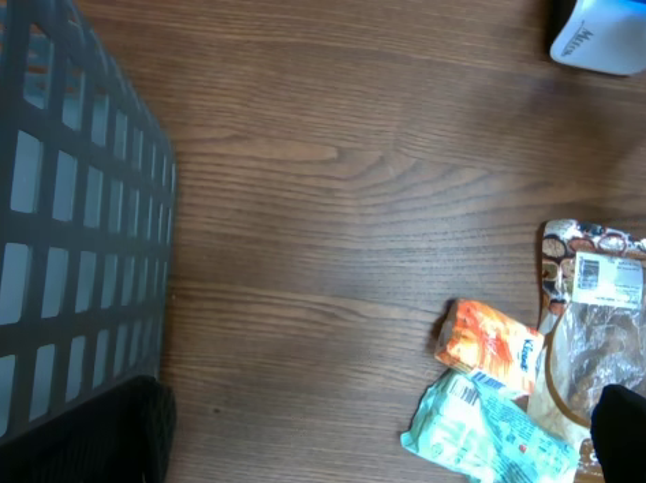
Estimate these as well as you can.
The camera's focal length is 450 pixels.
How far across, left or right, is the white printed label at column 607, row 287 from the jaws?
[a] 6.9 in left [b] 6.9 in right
[b] 6.9 in right
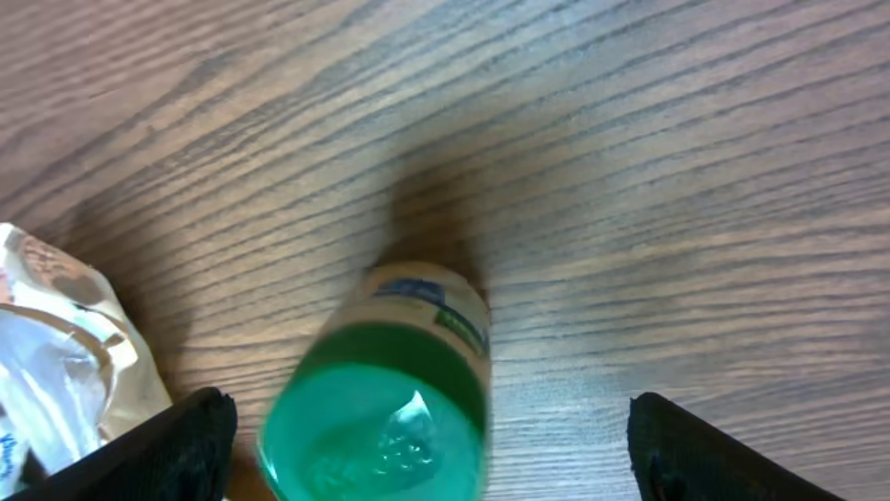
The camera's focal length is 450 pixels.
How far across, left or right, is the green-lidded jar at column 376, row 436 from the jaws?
0.6 in left
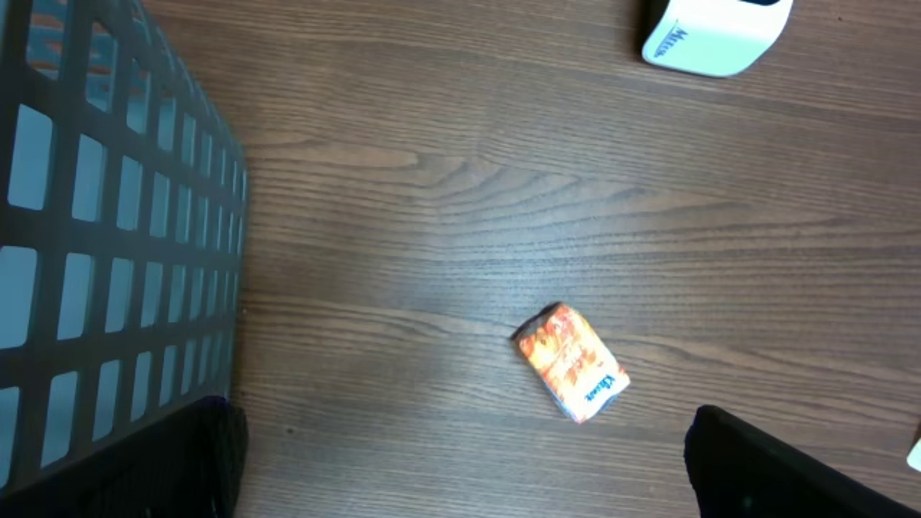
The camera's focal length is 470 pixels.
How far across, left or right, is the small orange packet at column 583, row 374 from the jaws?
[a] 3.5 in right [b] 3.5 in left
[a] 3.5 in right
